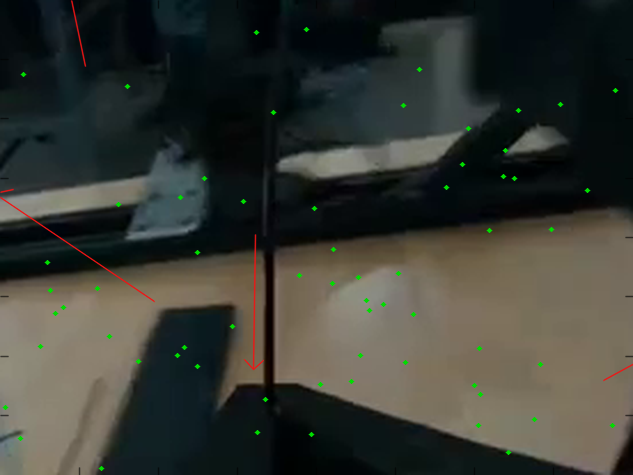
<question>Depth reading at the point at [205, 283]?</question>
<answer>19.5 inches.</answer>
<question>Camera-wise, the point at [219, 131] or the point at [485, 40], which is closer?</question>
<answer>The point at [485, 40].</answer>
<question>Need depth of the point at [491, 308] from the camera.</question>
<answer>17.2 inches.</answer>
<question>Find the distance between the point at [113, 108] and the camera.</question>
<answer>131.5 inches.</answer>
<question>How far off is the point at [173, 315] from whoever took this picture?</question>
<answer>17.7 inches.</answer>
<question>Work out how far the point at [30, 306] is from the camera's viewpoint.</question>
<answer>19.2 inches.</answer>
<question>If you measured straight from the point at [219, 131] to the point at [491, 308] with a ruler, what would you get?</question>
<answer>8.4 inches.</answer>
